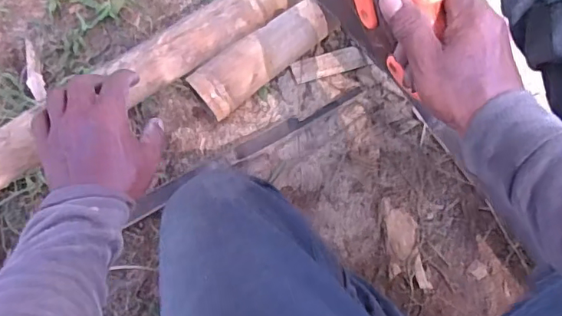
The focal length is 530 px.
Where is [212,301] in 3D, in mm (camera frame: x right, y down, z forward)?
(-62, 131, 484)

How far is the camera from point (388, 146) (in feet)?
2.411

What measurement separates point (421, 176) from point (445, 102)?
36.6 centimetres

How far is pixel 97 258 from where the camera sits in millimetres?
383

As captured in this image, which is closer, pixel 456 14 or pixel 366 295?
pixel 456 14

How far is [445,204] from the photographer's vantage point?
0.704 meters

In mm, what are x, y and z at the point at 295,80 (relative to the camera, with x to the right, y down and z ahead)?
(21, -111, 763)

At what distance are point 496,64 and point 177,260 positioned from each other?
13.51 inches

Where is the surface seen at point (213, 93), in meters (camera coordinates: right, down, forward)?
(-0.088, -0.084, 0.697)

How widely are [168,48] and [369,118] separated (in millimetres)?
306

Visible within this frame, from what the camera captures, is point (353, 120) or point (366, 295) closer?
point (366, 295)

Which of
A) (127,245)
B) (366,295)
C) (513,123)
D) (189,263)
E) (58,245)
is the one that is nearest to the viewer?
(513,123)

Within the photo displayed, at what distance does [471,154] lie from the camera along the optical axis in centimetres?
37.0

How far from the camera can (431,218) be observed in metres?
0.698

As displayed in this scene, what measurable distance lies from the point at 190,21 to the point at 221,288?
295mm

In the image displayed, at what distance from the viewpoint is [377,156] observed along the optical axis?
0.729 m

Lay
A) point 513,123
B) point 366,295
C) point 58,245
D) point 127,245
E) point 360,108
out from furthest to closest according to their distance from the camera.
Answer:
point 360,108
point 127,245
point 366,295
point 58,245
point 513,123

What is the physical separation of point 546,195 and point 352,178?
0.404m

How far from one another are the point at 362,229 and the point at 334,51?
10.33 inches

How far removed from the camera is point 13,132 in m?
0.556

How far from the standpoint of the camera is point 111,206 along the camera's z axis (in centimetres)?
42.1

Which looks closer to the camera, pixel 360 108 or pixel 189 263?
pixel 189 263

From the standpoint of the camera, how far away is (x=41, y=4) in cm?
83.6
